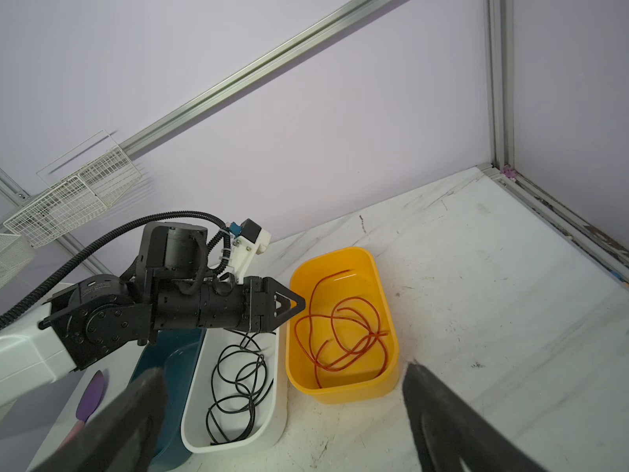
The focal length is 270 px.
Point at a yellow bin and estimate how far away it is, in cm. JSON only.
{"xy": [358, 281], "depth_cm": 52.2}
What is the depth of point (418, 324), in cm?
41.4
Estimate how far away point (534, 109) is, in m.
0.484
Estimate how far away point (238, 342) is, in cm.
55.1
